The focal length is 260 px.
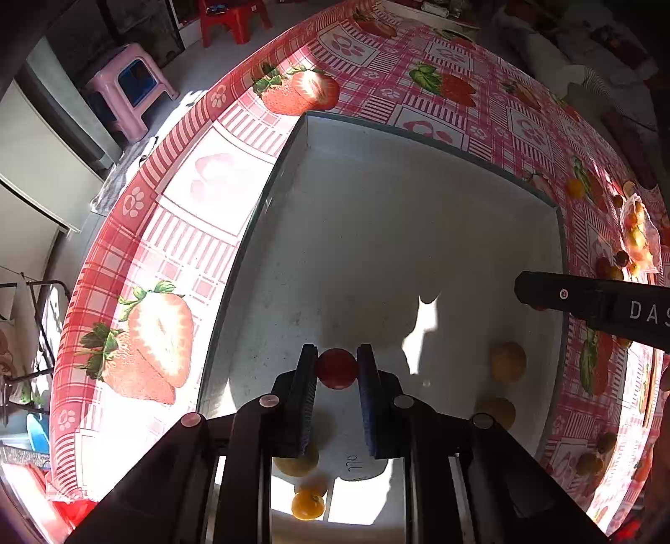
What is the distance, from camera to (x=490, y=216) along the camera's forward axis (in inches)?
6.81

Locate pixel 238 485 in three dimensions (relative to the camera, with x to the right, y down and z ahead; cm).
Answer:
(-2.2, 4.6, 4.3)

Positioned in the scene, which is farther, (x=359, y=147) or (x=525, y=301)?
(x=359, y=147)

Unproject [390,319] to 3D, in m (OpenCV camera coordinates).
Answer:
(0.032, 0.020, 0.150)

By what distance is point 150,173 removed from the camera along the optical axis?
4.49 inches

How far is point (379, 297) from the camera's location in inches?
6.01

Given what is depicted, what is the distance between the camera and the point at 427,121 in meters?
0.199

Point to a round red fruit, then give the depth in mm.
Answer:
(336,368), 110 mm

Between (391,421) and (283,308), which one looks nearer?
(391,421)

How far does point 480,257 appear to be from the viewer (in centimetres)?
16.4

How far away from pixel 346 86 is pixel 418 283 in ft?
0.681

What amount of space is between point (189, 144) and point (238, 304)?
0.377 feet

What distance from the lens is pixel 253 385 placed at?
13.6 centimetres

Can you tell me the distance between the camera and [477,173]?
157 mm

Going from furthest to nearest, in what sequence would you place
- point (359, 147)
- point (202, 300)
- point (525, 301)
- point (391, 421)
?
point (359, 147) → point (202, 300) → point (525, 301) → point (391, 421)

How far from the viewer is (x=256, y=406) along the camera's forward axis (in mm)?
72

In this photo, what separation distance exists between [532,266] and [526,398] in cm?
10.5

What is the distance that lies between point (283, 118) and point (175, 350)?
0.195 meters
